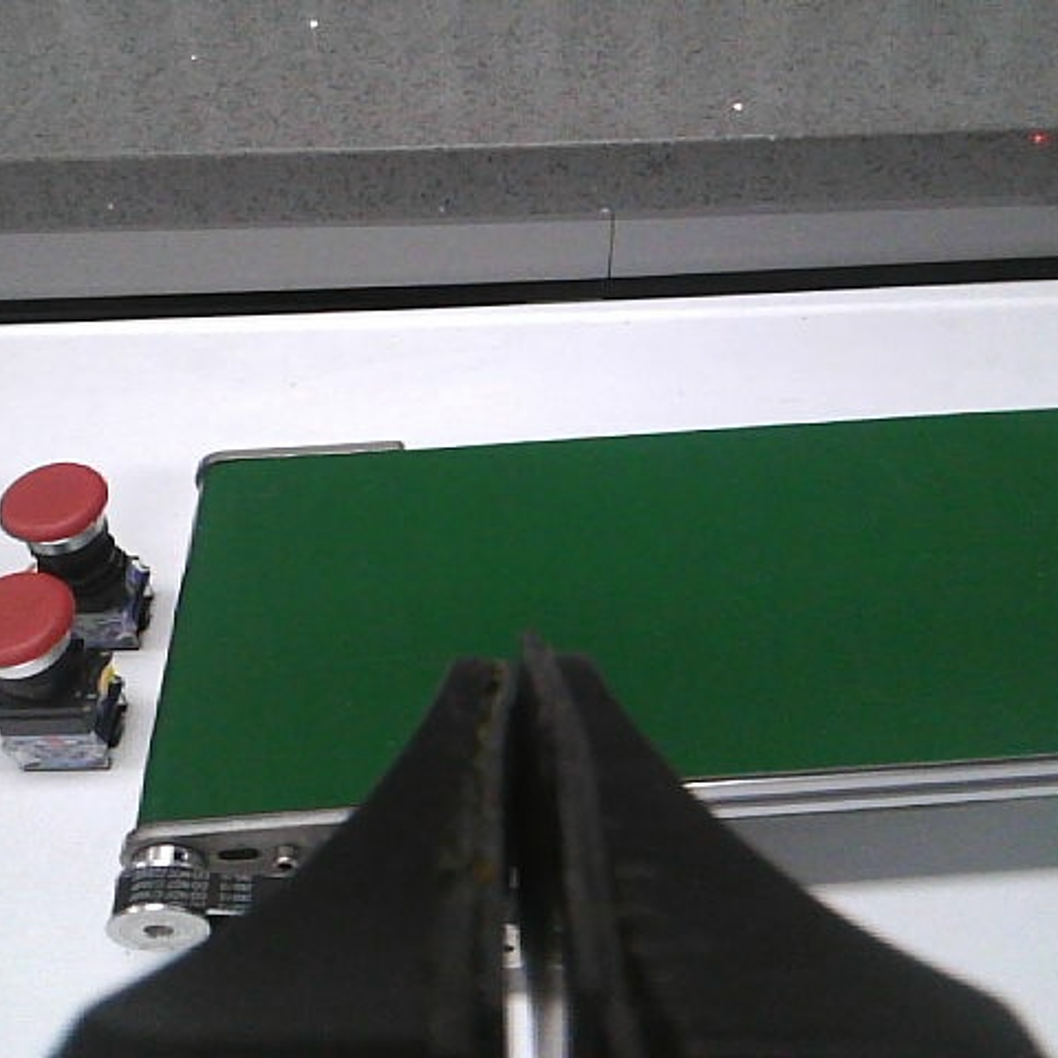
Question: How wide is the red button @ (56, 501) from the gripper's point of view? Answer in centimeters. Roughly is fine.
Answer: 4 cm

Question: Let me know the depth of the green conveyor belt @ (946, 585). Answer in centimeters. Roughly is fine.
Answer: 37 cm

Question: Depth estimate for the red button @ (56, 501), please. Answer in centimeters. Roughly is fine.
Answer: 39 cm

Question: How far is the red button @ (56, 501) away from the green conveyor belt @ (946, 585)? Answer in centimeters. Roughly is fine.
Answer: 31 cm

